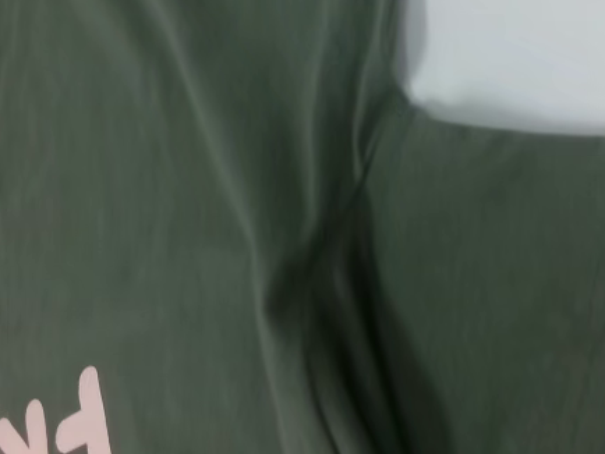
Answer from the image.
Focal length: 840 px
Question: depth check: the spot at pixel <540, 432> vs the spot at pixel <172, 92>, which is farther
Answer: the spot at pixel <172, 92>

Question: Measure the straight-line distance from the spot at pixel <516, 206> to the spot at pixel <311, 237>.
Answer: 2.6 inches

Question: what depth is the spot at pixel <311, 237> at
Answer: 10.4 inches

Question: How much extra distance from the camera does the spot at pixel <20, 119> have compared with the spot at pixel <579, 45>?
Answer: 6.6 inches

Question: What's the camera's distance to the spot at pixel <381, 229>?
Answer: 10.0 inches

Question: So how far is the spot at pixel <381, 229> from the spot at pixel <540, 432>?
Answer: 2.8 inches

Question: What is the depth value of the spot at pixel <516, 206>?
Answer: 9.1 inches

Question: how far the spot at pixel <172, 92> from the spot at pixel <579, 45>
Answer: 6.2 inches

